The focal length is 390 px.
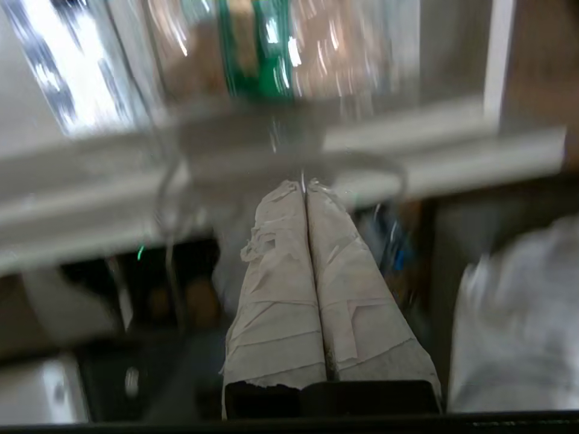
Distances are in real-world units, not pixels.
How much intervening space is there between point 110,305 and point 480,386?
789 millimetres

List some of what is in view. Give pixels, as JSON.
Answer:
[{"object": "clear packet", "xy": [256, 61]}]

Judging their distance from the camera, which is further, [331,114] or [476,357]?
[476,357]

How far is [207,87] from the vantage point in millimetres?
407

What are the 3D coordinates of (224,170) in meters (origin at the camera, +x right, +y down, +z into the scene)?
(-0.060, -0.042, 0.350)

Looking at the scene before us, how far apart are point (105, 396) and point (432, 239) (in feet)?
3.058

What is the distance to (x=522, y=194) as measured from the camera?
0.922 metres

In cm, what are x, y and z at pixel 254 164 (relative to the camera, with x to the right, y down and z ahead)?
(-3.3, -4.7, 34.9)

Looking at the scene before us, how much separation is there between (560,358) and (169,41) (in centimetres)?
68.0

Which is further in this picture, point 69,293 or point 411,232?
point 411,232

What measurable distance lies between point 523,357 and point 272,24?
0.624 meters

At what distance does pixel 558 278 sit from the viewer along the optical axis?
656mm

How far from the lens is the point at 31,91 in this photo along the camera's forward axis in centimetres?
42.7

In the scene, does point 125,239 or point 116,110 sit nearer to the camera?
point 125,239

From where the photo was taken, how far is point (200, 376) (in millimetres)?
319

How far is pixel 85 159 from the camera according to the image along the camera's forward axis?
43.3 centimetres

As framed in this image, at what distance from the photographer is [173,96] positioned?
1.381ft

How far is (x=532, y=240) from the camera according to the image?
2.443 feet
